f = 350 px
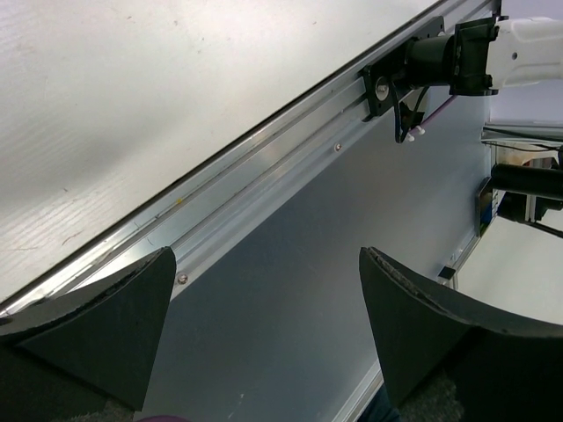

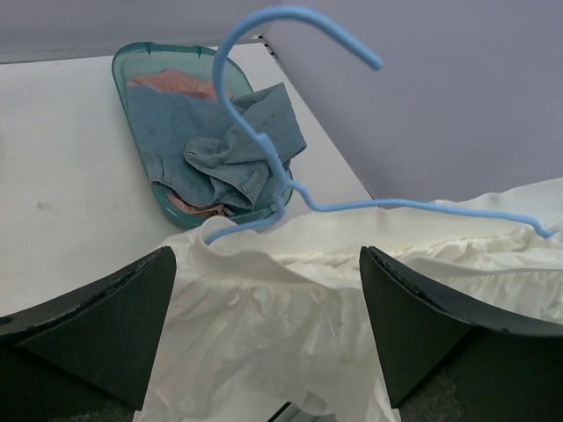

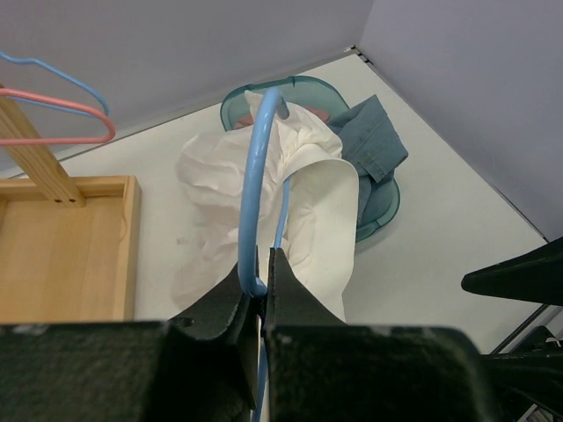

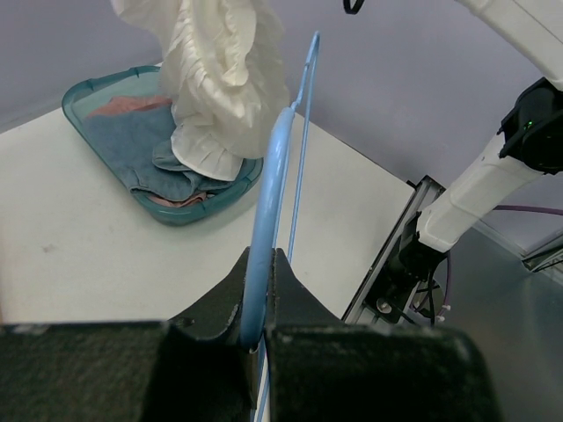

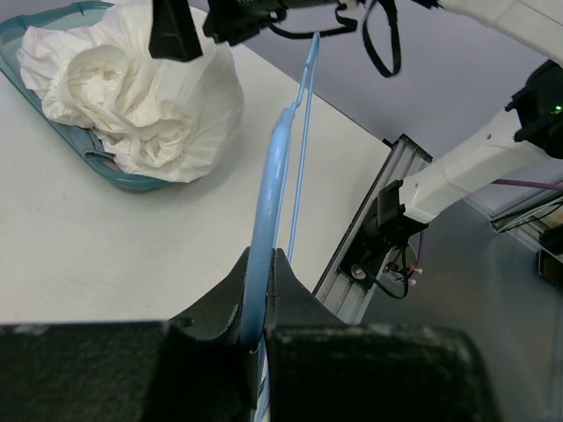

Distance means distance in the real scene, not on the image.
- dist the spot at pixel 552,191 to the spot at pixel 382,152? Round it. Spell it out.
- thirty-five centimetres
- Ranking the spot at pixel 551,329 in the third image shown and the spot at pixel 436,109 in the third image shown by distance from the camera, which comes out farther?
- the spot at pixel 436,109 in the third image shown
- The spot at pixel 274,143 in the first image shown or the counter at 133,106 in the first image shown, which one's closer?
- the counter at 133,106 in the first image shown
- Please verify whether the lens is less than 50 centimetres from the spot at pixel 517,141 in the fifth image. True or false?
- true
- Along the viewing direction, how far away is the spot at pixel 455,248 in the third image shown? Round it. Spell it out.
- sixty-seven centimetres
